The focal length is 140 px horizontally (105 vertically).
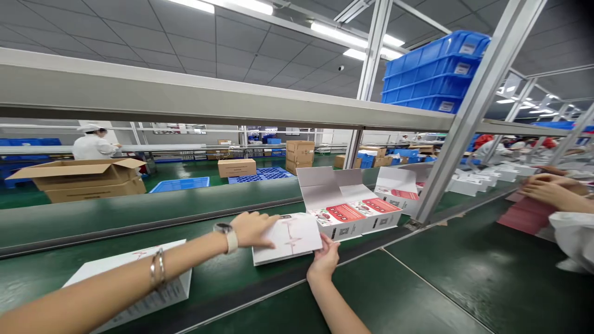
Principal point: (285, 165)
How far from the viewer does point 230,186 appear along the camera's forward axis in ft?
3.126

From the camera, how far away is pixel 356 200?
577 mm

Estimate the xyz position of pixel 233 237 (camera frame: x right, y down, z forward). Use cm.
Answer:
(-8.9, 16.4, 24.8)

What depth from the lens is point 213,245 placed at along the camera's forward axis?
232 mm

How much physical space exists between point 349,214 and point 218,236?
39.7 cm

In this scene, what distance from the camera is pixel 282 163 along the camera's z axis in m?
4.165

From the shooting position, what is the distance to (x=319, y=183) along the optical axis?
547 millimetres

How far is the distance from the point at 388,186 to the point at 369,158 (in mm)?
3526

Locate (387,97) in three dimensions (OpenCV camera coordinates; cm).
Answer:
(35.6, -31.1, 49.5)

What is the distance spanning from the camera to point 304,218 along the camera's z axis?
0.371 metres

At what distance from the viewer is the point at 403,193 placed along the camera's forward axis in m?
0.641

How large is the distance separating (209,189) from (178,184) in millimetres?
741

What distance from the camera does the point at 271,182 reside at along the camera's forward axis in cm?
101.0

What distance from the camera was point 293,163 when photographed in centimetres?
294.1

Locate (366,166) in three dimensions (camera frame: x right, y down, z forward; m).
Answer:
(2.167, 0.041, 3.783)
